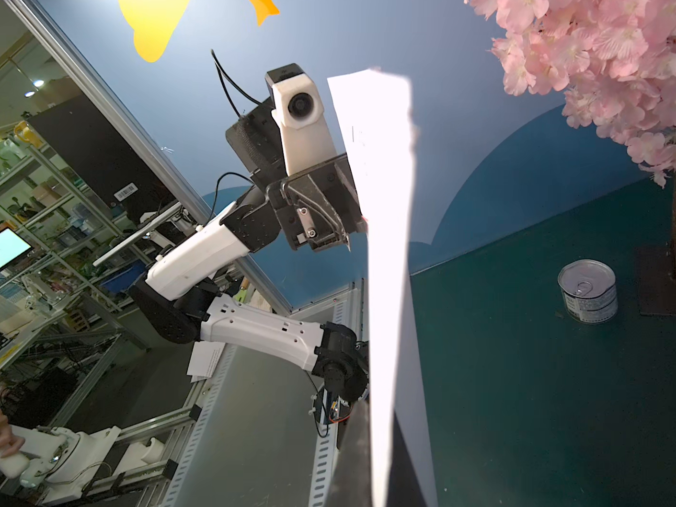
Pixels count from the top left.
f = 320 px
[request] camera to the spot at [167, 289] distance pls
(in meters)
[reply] 0.534 m
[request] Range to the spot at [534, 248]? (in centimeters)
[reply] 67.3 cm
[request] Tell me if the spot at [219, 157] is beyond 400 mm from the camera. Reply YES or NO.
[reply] YES
